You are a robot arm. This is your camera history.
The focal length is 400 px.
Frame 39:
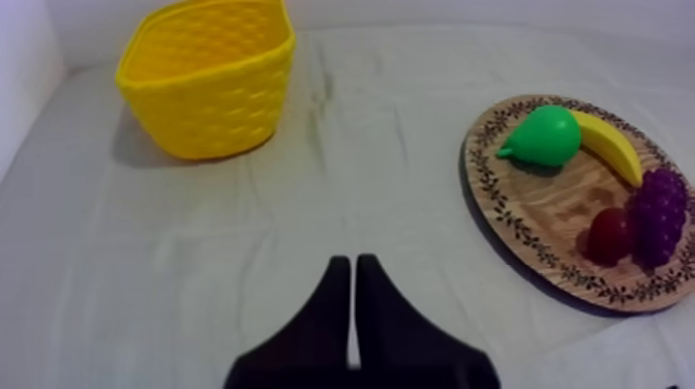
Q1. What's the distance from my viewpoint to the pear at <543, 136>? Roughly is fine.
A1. 38cm

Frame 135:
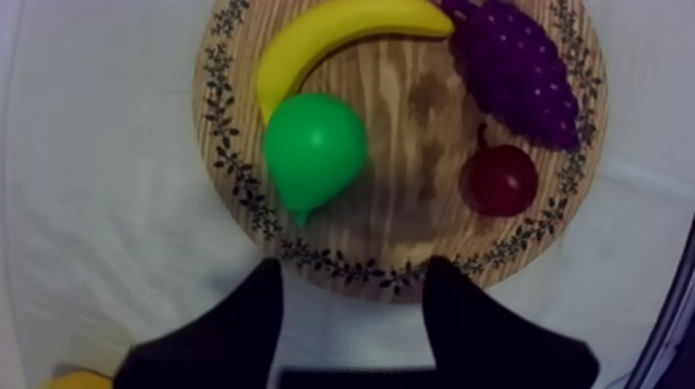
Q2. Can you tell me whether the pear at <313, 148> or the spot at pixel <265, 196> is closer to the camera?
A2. the pear at <313, 148>

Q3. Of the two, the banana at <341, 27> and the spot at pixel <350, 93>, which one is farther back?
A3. the spot at pixel <350, 93>

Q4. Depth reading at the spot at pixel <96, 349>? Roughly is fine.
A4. 35cm

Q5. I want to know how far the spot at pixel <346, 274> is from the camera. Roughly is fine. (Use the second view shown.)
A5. 31cm

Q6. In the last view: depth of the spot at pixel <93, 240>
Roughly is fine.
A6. 33cm

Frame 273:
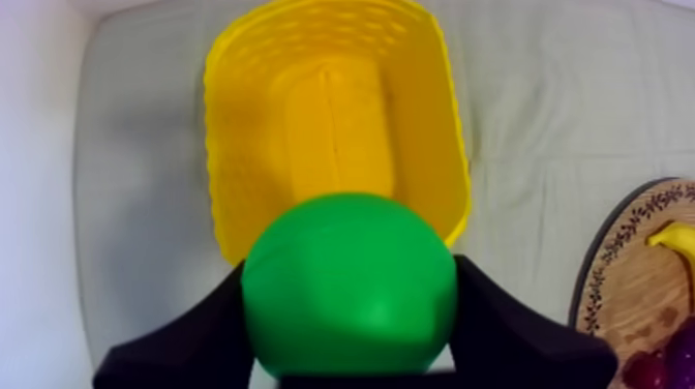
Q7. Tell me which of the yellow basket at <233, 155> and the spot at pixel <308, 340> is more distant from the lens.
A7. the yellow basket at <233, 155>

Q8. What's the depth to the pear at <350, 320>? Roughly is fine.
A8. 10cm

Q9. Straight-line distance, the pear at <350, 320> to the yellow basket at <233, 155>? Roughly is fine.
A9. 25cm

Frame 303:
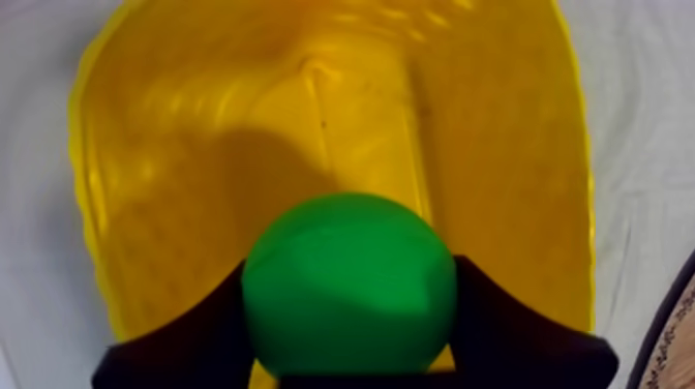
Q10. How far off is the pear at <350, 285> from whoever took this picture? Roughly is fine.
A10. 10cm

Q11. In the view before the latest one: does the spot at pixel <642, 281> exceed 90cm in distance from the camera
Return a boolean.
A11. false

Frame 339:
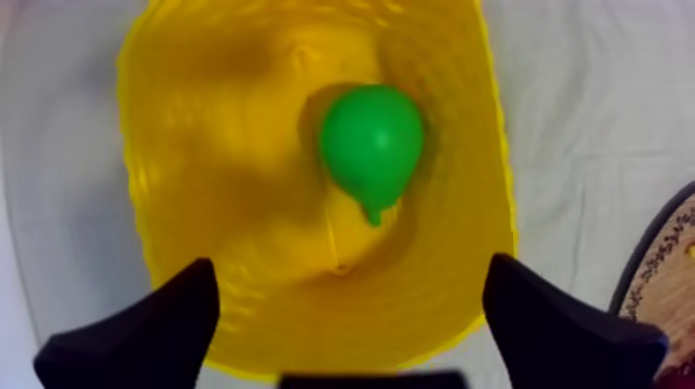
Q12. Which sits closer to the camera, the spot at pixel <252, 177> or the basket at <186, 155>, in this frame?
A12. the basket at <186, 155>

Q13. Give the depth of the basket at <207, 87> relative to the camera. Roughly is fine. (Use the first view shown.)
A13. 34cm

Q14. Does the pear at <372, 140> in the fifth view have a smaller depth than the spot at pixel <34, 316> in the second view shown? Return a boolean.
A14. true

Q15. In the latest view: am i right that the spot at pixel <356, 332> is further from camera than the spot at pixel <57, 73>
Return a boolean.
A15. false

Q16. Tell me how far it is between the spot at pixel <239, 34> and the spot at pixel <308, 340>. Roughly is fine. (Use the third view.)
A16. 27cm

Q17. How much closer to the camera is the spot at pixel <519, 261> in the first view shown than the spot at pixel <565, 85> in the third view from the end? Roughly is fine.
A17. 6cm

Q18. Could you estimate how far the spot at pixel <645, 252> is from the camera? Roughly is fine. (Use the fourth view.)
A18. 26cm

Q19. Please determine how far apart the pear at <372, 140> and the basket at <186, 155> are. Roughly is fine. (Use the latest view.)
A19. 11cm

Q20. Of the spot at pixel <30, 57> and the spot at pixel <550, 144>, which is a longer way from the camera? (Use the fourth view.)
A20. the spot at pixel <30, 57>

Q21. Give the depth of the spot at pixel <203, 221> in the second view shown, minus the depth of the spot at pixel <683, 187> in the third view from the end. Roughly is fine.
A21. -5cm

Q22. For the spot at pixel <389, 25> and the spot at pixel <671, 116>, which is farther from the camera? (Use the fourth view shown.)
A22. the spot at pixel <671, 116>

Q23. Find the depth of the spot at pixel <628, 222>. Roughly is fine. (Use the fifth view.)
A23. 30cm

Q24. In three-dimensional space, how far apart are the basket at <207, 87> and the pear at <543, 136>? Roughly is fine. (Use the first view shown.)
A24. 34cm

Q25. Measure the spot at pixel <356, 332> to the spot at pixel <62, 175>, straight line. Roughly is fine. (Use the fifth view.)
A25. 28cm

